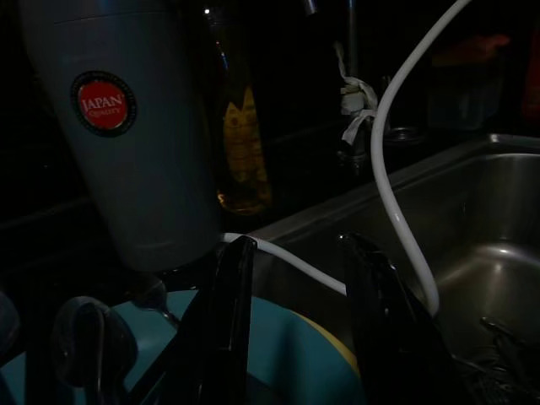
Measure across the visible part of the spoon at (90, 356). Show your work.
Physical span ≈ 5.4 cm
Edges: (82, 387), (106, 305)
Span in pixels = sqrt((106 - 82)^2 + (387 - 305)^2) = 85 px
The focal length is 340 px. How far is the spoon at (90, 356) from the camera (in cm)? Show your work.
Distance = focal length * physical span / span in pixels = 340 * 5.4 / 85 = 21.6 cm
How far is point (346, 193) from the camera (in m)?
0.468
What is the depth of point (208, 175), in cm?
34.0
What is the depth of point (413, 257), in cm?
28.4
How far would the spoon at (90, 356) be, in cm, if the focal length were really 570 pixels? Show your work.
Distance = focal length * physical span / span in pixels = 570 * 5.4 / 85 = 36.2 cm
